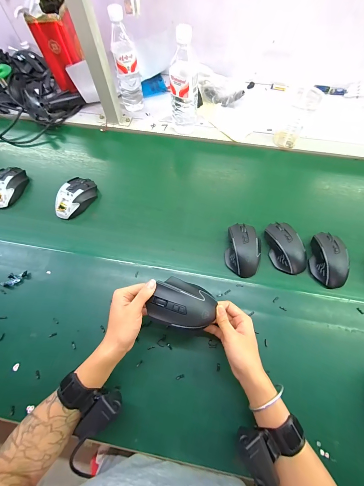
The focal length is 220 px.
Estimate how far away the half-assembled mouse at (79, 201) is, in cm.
54.4
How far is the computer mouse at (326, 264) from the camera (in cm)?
46.0
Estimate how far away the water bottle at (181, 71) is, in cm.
55.6
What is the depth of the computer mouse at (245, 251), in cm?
47.3
